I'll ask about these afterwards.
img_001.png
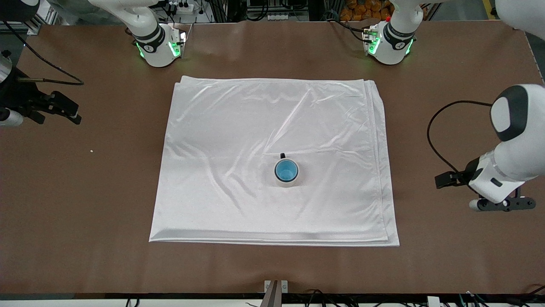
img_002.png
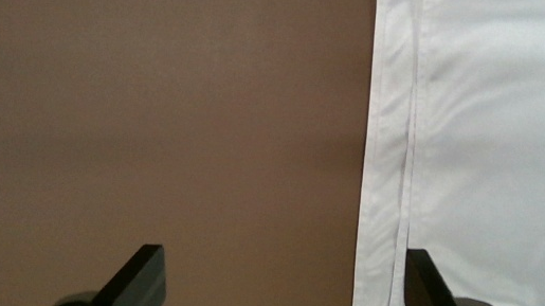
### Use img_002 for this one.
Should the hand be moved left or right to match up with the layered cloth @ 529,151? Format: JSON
{"result": "right"}

